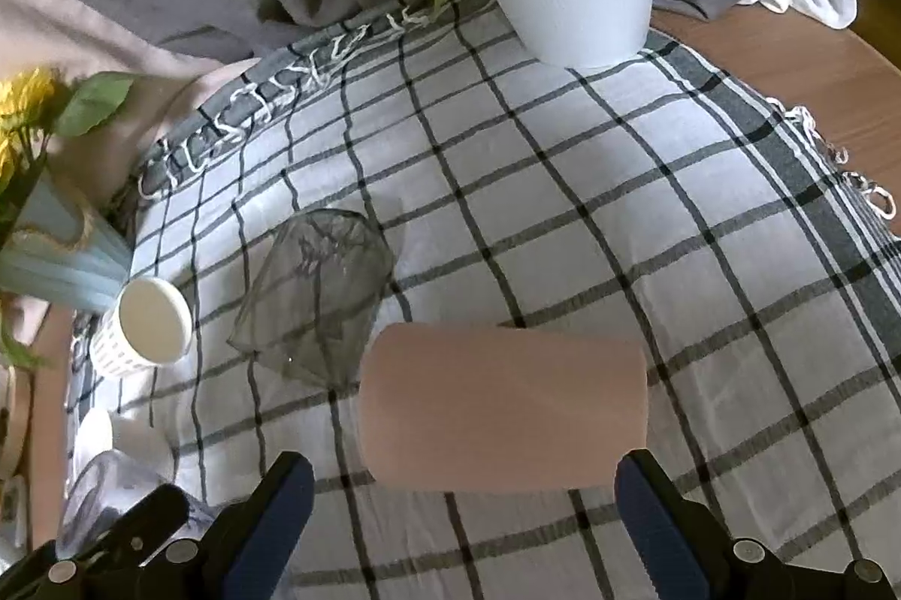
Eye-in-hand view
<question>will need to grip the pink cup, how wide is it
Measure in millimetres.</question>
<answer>about 66 millimeters</answer>
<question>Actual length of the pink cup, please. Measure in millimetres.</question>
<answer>about 107 millimeters</answer>
